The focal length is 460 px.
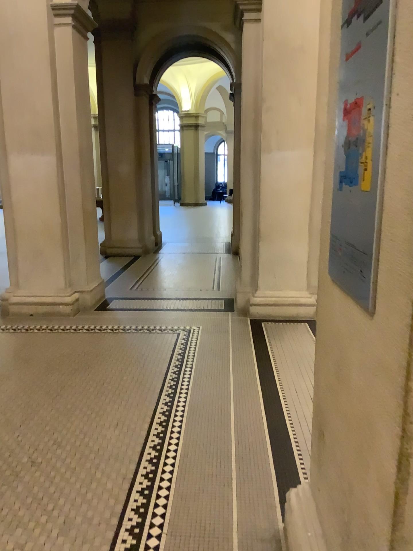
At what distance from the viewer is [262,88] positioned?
15.2 ft

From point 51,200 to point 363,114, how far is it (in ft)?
14.1

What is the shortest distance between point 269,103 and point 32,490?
390cm

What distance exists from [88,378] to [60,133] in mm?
2726

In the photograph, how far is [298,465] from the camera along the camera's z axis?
2.43 metres

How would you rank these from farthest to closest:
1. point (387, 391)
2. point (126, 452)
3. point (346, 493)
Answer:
point (126, 452) → point (346, 493) → point (387, 391)

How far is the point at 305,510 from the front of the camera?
1721mm

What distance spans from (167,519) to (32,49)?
4491 mm

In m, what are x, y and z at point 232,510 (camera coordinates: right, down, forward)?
(0.12, 1.09, 2.08)

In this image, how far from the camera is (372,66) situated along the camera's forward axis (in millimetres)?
1051

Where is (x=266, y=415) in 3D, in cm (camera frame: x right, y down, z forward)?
(39, 92, 290)

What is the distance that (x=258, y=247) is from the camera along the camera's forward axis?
4824 millimetres

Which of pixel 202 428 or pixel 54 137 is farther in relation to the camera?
pixel 54 137

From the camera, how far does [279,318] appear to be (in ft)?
15.9

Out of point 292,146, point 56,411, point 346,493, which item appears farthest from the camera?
point 292,146

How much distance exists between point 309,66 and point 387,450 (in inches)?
173

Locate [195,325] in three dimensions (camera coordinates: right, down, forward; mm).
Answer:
(-100, 560, 4617)

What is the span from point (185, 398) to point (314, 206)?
2697mm

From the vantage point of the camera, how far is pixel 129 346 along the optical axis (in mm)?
4066

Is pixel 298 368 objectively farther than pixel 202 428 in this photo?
Yes

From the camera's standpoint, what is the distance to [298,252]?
16.3 feet

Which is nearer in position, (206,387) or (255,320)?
(206,387)

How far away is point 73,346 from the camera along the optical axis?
4.08 meters
